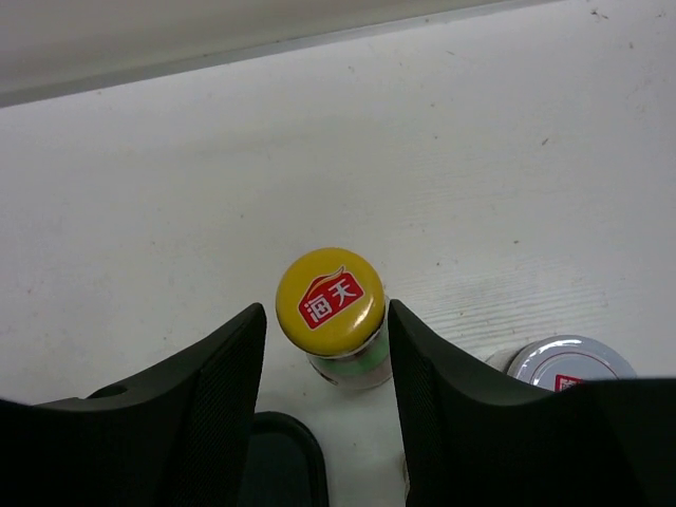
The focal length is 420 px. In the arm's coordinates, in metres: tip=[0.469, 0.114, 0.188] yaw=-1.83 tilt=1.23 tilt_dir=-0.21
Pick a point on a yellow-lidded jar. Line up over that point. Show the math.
Yellow-lidded jar: pixel (332, 301)
Where the gripper would land: (325, 311)
Error right in the image: about 0.006 m
Error up in the image: about -0.003 m
Image right, in the arm's axes = (cos(yaw), sin(yaw)) = (cos(-1.83), sin(-1.83)) = (-0.256, -0.967)
Image up, in the arm's axes = (-sin(yaw), cos(yaw)) = (0.967, -0.256)
Move = error right * image right + error up * image up = 0.006 * (-0.256, -0.967) + (-0.003) * (0.967, -0.256) = (-0.004, -0.005) m
Target = tip + move = (0.469, 0.114) + (-0.004, -0.005) = (0.465, 0.109) m
Length of the move = sqrt((-0.004)^2 + (-0.005)^2) = 0.006 m
Lined up to begin with (within 0.02 m)? 0.006 < 0.02, so yes
